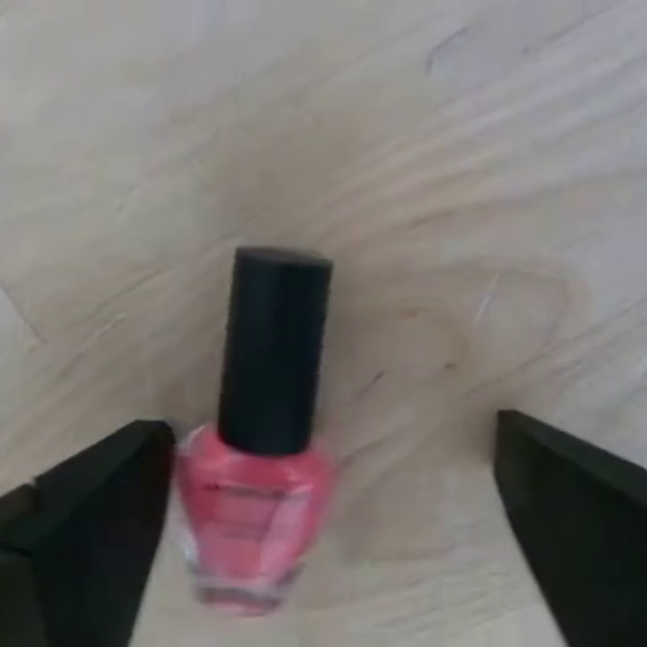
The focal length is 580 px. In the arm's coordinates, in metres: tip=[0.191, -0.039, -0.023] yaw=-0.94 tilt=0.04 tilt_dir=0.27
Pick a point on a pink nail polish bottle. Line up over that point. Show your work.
Pink nail polish bottle: at (256, 513)
Spot straight below the gripper: (330, 431)
Offset right in the picture ≈ -0.013 m
Offset up in the picture ≈ -0.001 m
Picture right, in the arm's axes = (cos(yaw), sin(yaw)) = (cos(-0.94), sin(-0.94)) = (0.590, -0.808)
Picture up, in the arm's axes = (-sin(yaw), cos(yaw)) = (0.808, 0.590)
Move = offset right × picture right + offset up × picture up = -0.013 × (0.590, -0.808) + (-0.001) × (0.808, 0.590) = (-0.008, 0.010) m
Goal = tip + move = (0.191, -0.039) + (-0.008, 0.010) = (0.183, -0.029) m
Length of the move = √((-0.008)² + 0.010²) = 0.013 m
Lined up before the move (within 0.02 m)? 0.013 < 0.02, so yes
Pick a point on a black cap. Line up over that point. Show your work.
Black cap: at (275, 351)
Spot straight below the gripper: (330, 431)
Offset right in the picture ≈ -0.010 m
Offset up in the picture ≈ 0.023 m
Picture right, in the arm's axes = (cos(yaw), sin(yaw)) = (cos(-0.94), sin(-0.94)) = (0.590, -0.808)
Picture up, in the arm's axes = (-sin(yaw), cos(yaw)) = (0.808, 0.590)
Move = offset right × picture right + offset up × picture up = -0.010 × (0.590, -0.808) + 0.023 × (0.808, 0.590) = (0.013, 0.022) m
Goal = tip + move = (0.191, -0.039) + (0.013, 0.022) = (0.204, -0.017) m
Length of the move = √(0.013² + 0.022²) = 0.026 m
Lined up before the move (within 0.02 m)? 0.026 ≥ 0.02, so no
